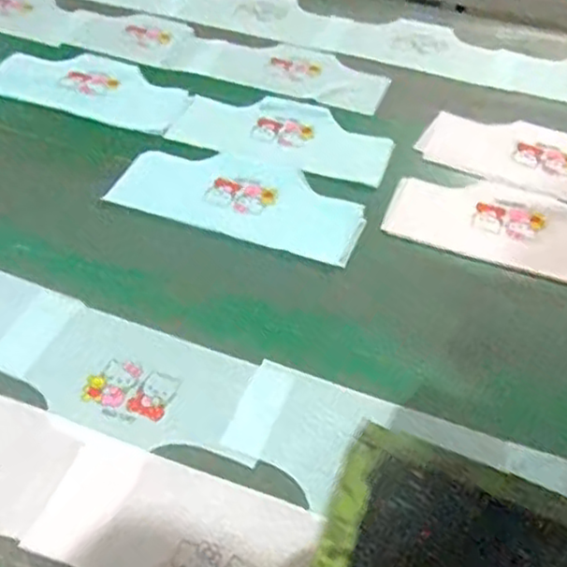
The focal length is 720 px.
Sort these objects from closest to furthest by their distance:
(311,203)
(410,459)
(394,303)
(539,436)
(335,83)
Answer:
1. (410,459)
2. (539,436)
3. (394,303)
4. (311,203)
5. (335,83)

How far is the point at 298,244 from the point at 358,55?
1.629 feet

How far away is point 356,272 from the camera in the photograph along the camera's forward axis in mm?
803

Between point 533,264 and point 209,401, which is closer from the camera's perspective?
point 209,401

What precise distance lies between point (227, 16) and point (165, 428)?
0.898 m

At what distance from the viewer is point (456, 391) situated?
68.7 centimetres

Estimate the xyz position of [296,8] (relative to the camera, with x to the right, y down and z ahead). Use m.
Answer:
(0.023, -0.495, 1.291)

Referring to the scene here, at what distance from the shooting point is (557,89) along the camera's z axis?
1.123 metres

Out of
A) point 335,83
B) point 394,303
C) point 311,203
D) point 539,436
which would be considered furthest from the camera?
point 335,83

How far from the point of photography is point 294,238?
0.832 m

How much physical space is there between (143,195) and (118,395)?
0.990 ft

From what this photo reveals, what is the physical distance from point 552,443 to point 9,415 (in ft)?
1.610

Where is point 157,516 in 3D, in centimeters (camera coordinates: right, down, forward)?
(-10.3, 19.2, 58.8)

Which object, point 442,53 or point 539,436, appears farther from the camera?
point 442,53

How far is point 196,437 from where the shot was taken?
2.103ft

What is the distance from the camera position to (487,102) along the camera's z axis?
1.001m

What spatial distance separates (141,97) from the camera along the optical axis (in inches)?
41.00

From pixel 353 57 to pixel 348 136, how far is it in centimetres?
23.3

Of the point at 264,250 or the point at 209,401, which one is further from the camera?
the point at 264,250

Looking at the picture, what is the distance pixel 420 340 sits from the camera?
28.77 inches

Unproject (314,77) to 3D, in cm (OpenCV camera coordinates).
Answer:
(4.8, -31.9, 111.0)

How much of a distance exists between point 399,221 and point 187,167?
0.278m

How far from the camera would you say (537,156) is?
0.951m
